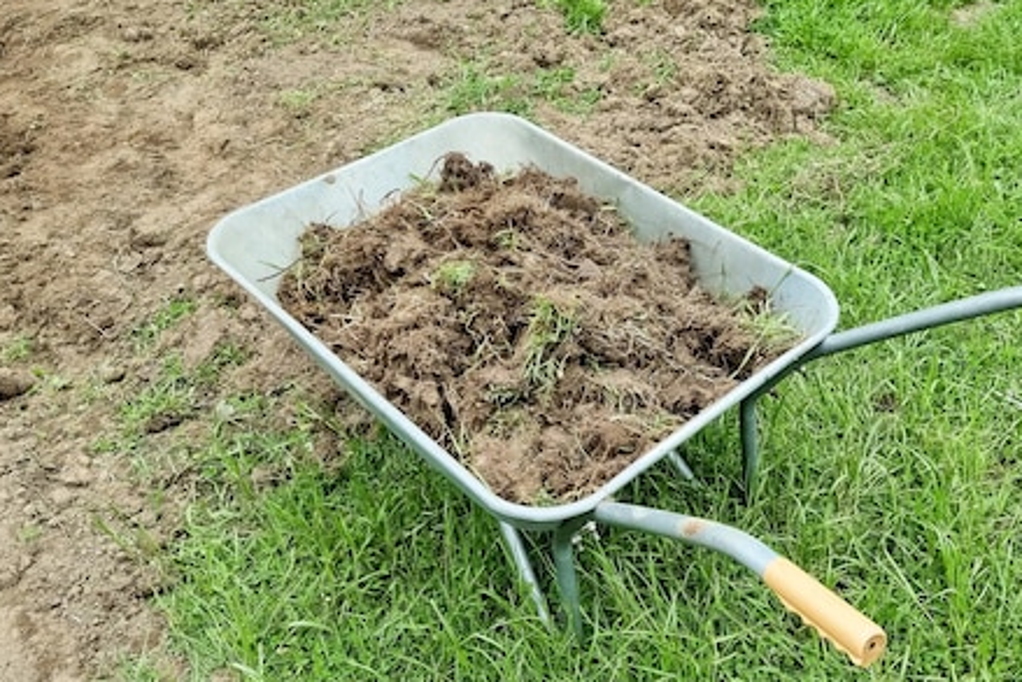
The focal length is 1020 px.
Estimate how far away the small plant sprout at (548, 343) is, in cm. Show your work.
Edges: (552, 298), (532, 391)
Physical span ≈ 20.9 cm
Span in the image = √((552 - 532)² + (391 - 298)²) = 95 px
Depth = focal length · physical span / span in the image = 1020 · 20.9 / 95 = 224.4 cm
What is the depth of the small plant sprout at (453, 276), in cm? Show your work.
Edges: (431, 275), (476, 275)
Physical span ≈ 10.4 cm
Span in the image = 476 - 431 = 45 px
Depth = focal length · physical span / span in the image = 1020 · 10.4 / 45 = 235.7 cm
